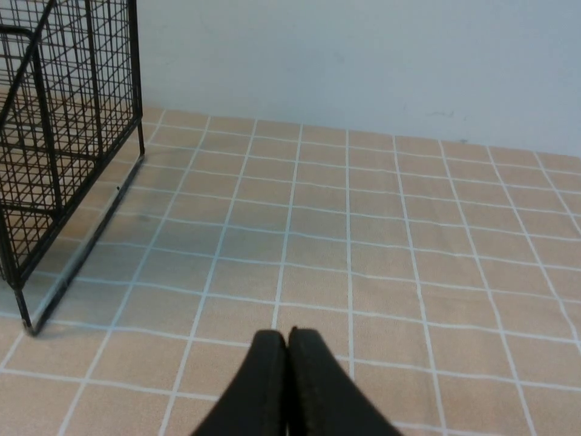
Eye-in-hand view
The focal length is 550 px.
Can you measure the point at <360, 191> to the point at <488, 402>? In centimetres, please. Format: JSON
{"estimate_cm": 23.5}
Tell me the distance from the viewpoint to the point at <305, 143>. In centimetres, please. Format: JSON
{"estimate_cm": 58.2}
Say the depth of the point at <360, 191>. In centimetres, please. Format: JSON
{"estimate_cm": 51.0}
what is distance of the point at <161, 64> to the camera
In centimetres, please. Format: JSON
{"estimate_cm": 59.0}
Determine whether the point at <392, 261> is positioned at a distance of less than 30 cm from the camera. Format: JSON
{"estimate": false}
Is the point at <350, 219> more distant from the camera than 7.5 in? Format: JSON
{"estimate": true}
